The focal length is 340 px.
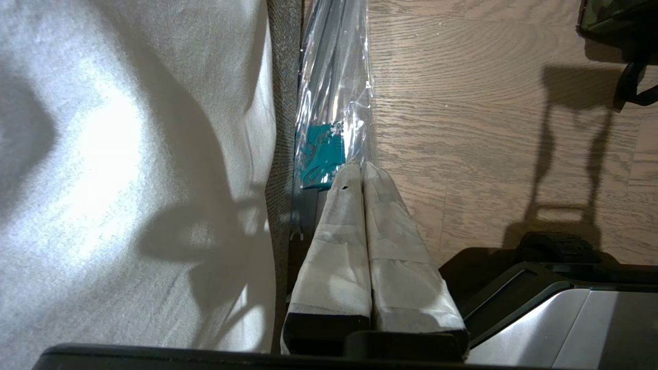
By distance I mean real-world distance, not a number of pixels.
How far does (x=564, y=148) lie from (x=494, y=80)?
0.17 meters

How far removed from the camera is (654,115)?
549 mm

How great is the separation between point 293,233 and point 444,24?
41.7cm

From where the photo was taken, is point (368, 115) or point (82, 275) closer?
point (82, 275)

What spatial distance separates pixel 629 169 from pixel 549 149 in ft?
0.47

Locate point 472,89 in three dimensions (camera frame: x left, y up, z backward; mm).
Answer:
(-242, 171, -555)

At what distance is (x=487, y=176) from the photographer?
57.3 centimetres

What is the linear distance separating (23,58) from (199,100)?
0.293 feet

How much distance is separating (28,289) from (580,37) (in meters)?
0.72

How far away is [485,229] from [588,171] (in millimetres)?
199

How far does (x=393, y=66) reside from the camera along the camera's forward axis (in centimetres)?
55.4

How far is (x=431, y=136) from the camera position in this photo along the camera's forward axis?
56.7 centimetres

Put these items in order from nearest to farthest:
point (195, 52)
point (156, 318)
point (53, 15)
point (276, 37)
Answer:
point (53, 15) < point (156, 318) < point (195, 52) < point (276, 37)

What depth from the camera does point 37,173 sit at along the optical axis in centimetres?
7.1

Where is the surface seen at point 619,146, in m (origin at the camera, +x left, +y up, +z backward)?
(-0.493, 0.077, -0.558)

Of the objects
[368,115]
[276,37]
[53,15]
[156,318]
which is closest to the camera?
[53,15]

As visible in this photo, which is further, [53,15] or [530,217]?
[530,217]

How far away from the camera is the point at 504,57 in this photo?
1.792ft

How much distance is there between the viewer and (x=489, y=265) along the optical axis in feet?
1.94

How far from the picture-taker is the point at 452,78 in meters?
0.55

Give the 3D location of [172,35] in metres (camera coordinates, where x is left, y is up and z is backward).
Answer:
(0.059, 0.059, -0.125)

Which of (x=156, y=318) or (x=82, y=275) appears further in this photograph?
(x=156, y=318)

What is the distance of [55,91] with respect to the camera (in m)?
0.07
